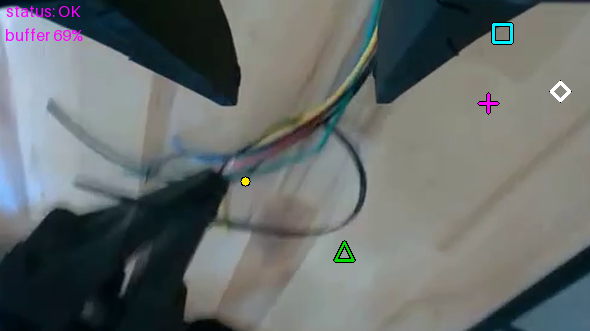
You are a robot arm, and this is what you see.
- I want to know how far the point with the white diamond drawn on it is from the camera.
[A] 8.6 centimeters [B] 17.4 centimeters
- B
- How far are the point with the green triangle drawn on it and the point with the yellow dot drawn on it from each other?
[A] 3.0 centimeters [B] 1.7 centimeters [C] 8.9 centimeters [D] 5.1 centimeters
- C
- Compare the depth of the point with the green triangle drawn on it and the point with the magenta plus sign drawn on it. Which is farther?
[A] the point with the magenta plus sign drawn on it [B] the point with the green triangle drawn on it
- B
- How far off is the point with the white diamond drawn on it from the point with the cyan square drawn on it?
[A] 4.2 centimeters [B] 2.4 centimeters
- A
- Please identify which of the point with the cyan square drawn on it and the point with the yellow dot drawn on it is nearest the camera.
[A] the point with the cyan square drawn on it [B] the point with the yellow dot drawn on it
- A
